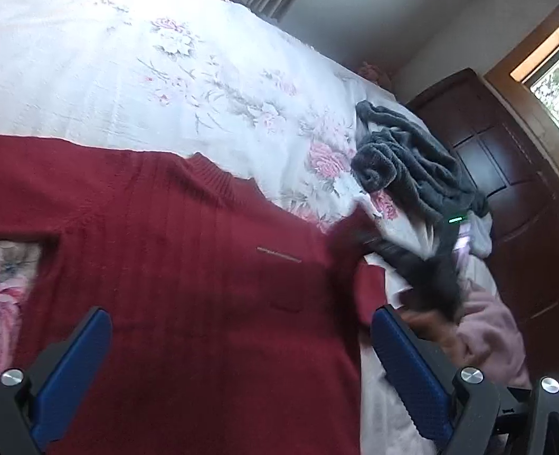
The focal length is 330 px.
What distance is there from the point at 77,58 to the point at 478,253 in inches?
51.37

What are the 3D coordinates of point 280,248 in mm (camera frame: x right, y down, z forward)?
(1, 36, 549)

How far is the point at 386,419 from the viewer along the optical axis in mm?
493

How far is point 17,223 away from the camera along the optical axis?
0.277 metres

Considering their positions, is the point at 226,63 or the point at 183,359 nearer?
the point at 183,359

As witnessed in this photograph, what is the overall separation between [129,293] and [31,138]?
0.860 ft

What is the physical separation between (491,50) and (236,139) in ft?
6.169

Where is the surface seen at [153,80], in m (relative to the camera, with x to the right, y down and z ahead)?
(-0.267, -0.321, 0.614)

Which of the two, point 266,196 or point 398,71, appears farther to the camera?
point 398,71

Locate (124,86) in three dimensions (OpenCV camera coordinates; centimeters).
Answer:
(-30.2, -28.0, 54.6)

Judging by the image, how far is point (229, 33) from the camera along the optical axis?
0.969 metres

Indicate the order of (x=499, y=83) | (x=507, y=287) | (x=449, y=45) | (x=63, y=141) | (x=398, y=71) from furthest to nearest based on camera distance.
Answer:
(x=398, y=71), (x=449, y=45), (x=499, y=83), (x=507, y=287), (x=63, y=141)

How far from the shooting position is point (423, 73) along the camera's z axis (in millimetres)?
1894

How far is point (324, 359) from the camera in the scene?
472 millimetres

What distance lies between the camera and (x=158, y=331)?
13.36 inches

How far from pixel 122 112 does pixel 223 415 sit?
508mm

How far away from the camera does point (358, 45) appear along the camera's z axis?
6.213 ft

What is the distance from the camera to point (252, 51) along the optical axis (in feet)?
3.198

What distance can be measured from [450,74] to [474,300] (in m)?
1.574

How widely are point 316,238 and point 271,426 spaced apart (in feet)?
1.177

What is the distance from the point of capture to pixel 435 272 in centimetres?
32.4

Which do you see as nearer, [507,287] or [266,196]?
[266,196]

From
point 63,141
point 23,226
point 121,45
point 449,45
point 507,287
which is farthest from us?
point 449,45
